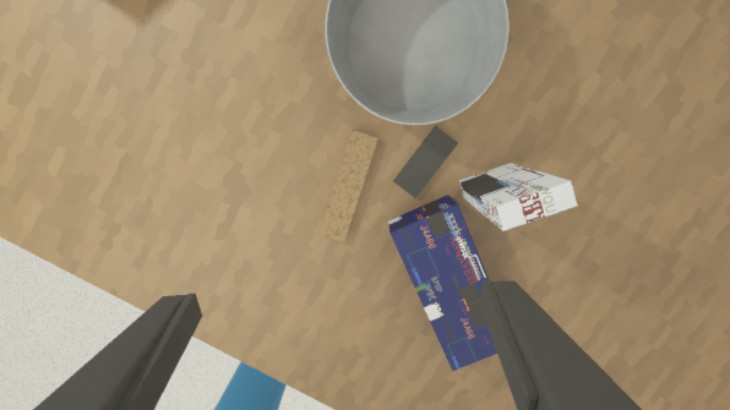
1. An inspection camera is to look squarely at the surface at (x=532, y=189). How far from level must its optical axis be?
2 degrees
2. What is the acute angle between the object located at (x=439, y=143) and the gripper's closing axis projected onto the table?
51 degrees
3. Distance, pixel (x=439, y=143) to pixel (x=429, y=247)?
3.9 in
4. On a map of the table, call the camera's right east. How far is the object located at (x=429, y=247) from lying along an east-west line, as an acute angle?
66 degrees
